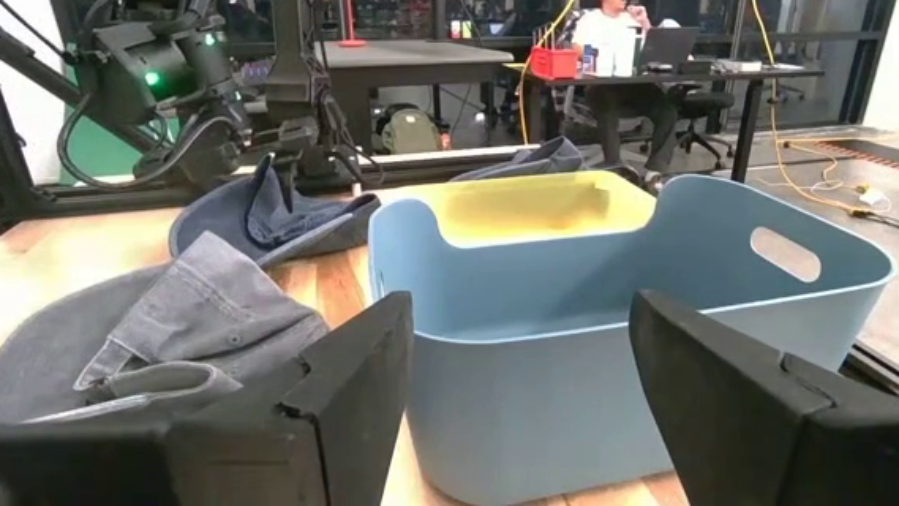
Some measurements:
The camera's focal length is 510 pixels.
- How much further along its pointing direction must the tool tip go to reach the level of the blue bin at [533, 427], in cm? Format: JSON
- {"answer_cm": 8.7}
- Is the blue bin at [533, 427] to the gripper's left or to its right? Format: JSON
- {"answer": "right"}
